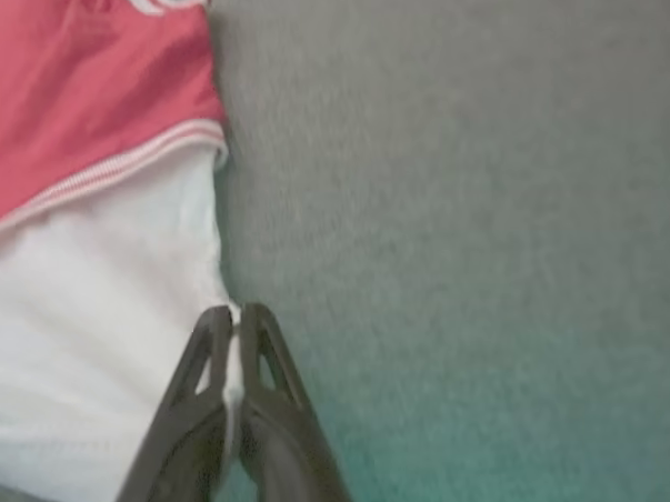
1. At what distance from the camera does pixel [262, 111] appear, in inches? Round it. Format: JSON
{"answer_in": 7}
2. I want the one farther from the camera, pixel [0, 21] or pixel [592, 487]. Format: JSON
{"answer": "pixel [0, 21]"}
3. whats closer to the camera pixel [425, 484] or pixel [176, 161]
Format: JSON
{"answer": "pixel [425, 484]"}
4. Compute the depth of pixel [443, 498] in camera coordinates. (Unit: inches) Round it. Format: JSON
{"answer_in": 5}
5. Depth reading at pixel [433, 237], in inches? Round it. Format: JSON
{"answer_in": 6}
6. what is distance between pixel [443, 498] and pixel [592, 487]
(Unit: inches) Round it. Format: JSON
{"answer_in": 1}
7. Between pixel [433, 237] and pixel [262, 111], how far is it, in inches? Round it. Format: JSON
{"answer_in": 3}
8. how far apart pixel [425, 484] and pixel [176, 161]
(Unit: inches) Round it. Format: JSON
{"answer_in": 5}
